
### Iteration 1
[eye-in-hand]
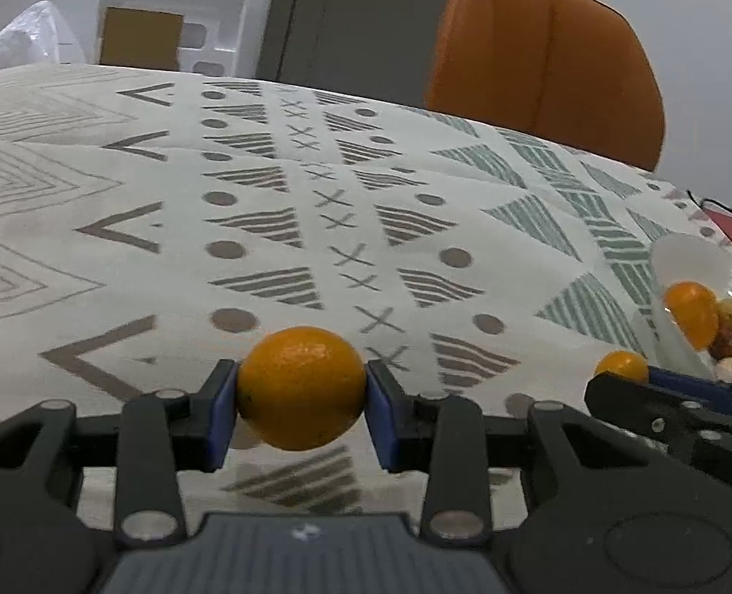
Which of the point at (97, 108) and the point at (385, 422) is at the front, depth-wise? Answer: point at (385, 422)
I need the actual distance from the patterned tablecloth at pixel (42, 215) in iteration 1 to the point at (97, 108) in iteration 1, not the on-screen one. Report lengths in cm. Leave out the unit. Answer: 12.8

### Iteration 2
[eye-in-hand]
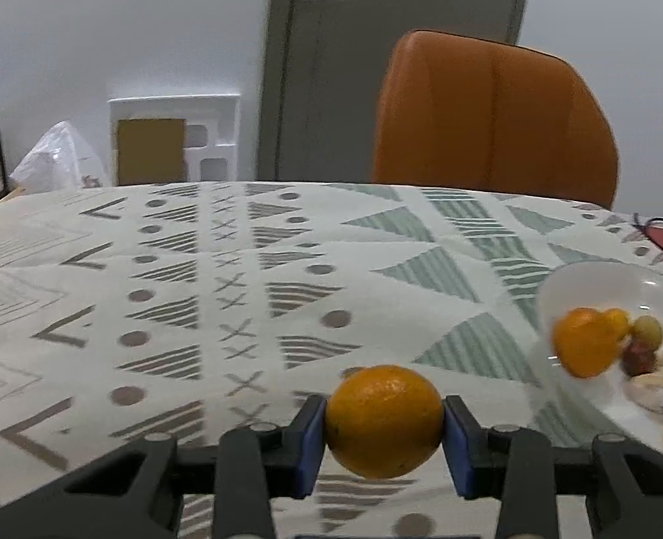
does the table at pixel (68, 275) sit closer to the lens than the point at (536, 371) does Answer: no
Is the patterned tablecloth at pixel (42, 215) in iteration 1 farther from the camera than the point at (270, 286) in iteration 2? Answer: no
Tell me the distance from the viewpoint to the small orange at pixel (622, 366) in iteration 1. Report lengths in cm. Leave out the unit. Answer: 19.3
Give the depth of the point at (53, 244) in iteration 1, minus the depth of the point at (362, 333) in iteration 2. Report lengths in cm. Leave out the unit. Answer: -8.1
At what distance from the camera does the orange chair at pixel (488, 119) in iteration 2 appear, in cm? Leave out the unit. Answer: 74.2
